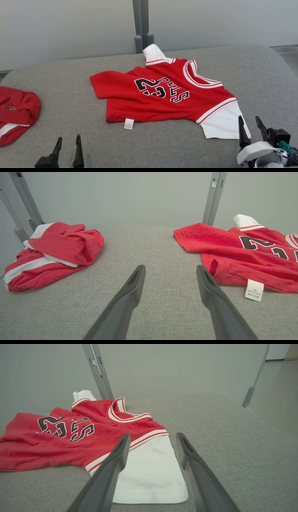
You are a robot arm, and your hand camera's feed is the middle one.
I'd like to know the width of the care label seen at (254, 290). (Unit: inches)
1.0
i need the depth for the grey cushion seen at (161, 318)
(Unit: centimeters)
17.6
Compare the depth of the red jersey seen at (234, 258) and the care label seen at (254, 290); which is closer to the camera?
care label
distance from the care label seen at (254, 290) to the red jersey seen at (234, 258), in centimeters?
9.1
